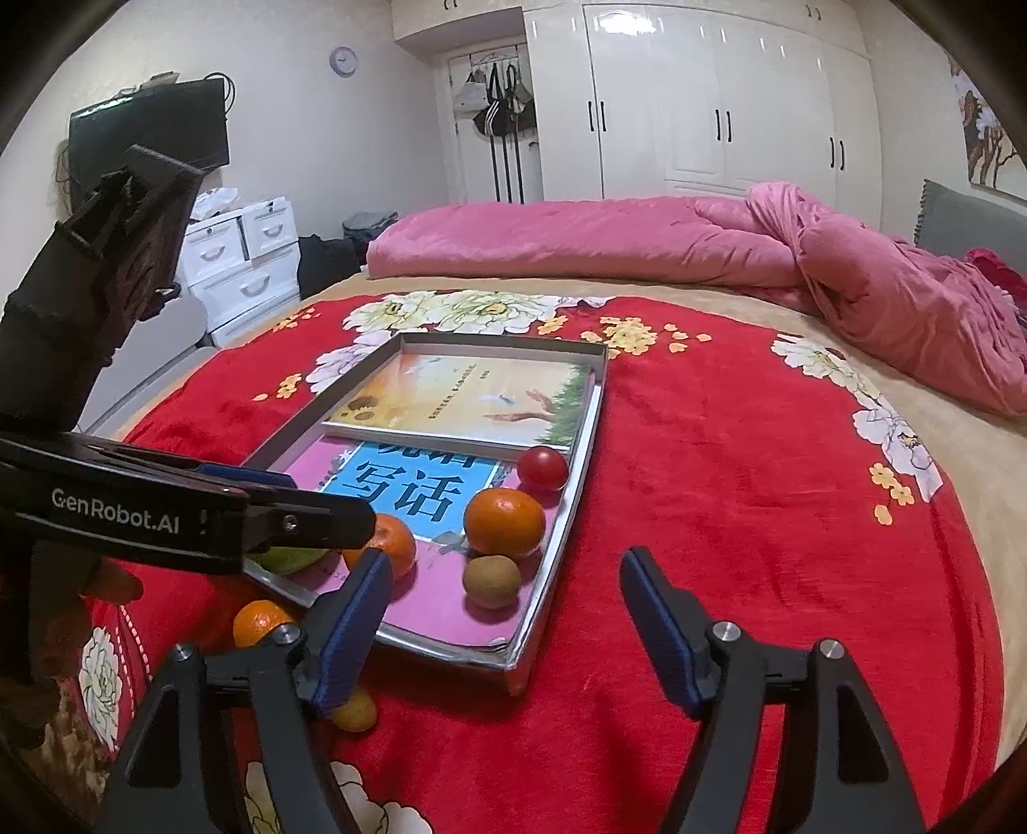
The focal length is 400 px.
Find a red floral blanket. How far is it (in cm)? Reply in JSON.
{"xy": [775, 485], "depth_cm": 21.5}
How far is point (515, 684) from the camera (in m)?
0.138
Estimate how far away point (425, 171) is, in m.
2.542
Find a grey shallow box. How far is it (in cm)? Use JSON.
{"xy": [508, 661], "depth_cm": 12.8}
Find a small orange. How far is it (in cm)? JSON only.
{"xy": [504, 522], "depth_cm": 18.5}
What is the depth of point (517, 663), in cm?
12.9
